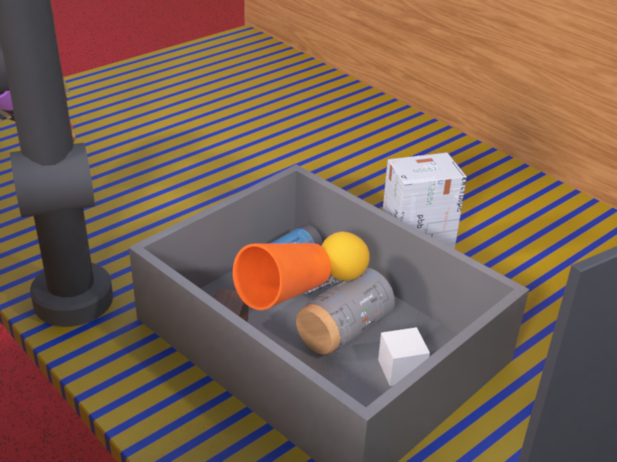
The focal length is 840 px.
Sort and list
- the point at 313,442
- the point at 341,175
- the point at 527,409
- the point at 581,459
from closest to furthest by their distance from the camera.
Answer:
the point at 581,459 → the point at 313,442 → the point at 527,409 → the point at 341,175

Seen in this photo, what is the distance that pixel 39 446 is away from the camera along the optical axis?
5.825 ft

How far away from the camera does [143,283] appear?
3.531 ft

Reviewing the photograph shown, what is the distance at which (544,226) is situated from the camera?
134.2 centimetres

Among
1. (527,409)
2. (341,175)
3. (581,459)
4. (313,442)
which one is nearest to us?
(581,459)

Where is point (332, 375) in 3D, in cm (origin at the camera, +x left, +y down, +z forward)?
(-3.0, 18.1, 105.4)

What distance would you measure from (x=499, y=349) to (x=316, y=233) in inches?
12.86

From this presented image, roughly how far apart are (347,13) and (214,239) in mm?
747

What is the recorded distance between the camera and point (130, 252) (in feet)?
3.493

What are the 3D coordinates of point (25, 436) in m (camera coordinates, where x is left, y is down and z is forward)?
(0.605, 0.440, 1.798)

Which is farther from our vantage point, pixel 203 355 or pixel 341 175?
pixel 341 175

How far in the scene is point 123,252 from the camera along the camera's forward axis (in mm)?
1252

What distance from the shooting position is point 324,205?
3.982ft

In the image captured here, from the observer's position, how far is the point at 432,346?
3.615ft

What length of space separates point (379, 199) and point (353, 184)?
5.9 centimetres

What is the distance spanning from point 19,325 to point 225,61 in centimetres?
88.2

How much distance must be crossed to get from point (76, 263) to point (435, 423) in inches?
19.51

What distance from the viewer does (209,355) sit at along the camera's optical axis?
1026mm

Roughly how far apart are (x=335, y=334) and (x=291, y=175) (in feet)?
0.929

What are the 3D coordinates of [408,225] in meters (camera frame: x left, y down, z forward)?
(-0.133, -0.007, 1.121)

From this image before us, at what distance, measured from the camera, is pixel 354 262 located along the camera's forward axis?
41.81 inches

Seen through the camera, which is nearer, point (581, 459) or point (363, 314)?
point (581, 459)

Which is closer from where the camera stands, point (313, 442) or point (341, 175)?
point (313, 442)
